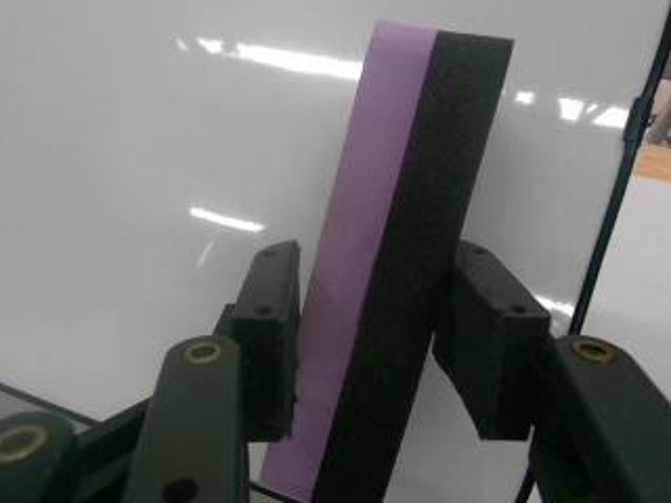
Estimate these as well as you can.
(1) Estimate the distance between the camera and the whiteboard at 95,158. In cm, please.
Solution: 15.7
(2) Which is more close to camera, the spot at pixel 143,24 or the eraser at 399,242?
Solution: eraser at 399,242
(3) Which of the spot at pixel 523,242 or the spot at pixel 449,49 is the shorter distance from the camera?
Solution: spot at pixel 449,49
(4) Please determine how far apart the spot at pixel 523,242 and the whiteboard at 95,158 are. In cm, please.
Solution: 14.4
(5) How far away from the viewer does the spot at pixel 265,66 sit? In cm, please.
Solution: 14.4
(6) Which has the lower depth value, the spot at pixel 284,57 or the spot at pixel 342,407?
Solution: spot at pixel 342,407
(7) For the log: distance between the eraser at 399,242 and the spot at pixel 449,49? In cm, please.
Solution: 3.5
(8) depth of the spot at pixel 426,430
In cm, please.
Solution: 14.3
